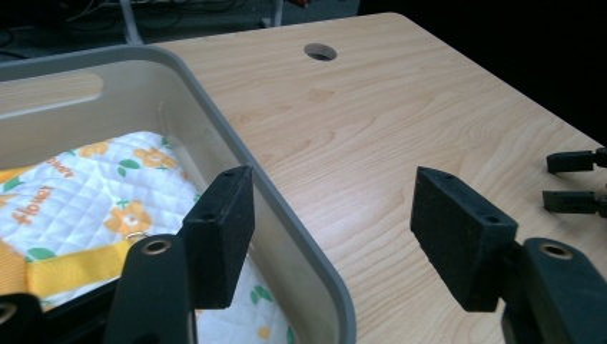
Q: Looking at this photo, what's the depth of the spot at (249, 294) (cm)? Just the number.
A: 19.1
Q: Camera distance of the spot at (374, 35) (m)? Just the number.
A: 0.521
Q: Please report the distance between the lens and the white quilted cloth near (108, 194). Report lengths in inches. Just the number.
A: 8.3
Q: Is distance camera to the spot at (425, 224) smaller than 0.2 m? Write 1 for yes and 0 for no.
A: 1
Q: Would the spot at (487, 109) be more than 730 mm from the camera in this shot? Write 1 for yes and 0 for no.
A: 0
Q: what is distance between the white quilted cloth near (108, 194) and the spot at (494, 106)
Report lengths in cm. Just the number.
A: 47.8
